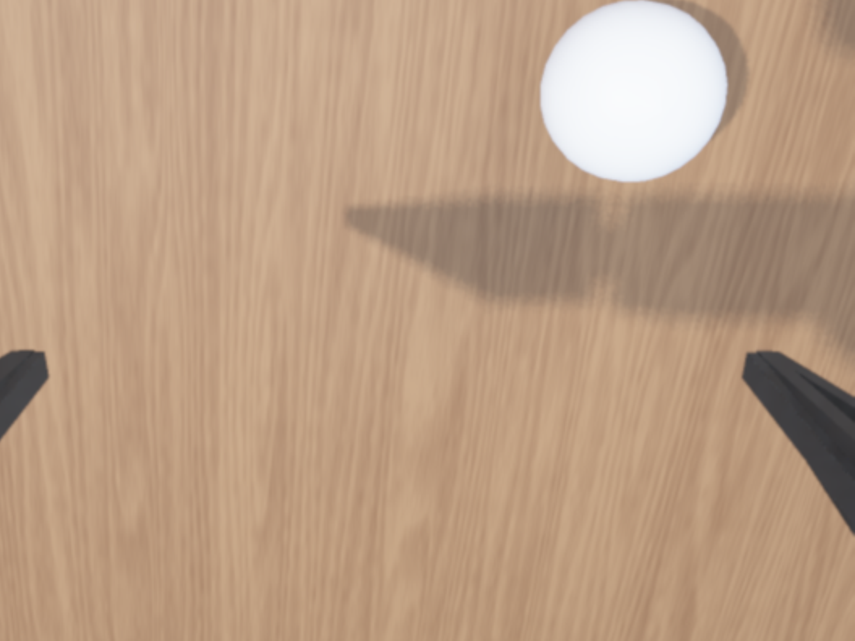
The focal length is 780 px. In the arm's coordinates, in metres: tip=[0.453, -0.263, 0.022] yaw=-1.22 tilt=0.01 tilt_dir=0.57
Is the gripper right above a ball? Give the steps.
Ball: pixel (633, 91)
Where the gripper would land: (397, 195)
Gap right in the image ≈ 0.047 m
Gap up in the image ≈ 0.034 m
Image right, in the arm's axes = (cos(yaw), sin(yaw)) = (cos(-1.22), sin(-1.22)) = (0.344, -0.939)
Image up, in the arm's axes = (-sin(yaw), cos(yaw)) = (0.939, 0.344)
Move = gap right × image right + gap up × image up = 0.047 × (0.344, -0.939) + 0.034 × (0.939, 0.344) = (0.048, -0.032) m
Target = tip + move = (0.453, -0.263) + (0.048, -0.032) = (0.501, -0.295) m
Distance to move = √(0.048² + (-0.032)²) = 0.058 m
Lined up (within 0.02 m)? 0.058 ≥ 0.02, so no
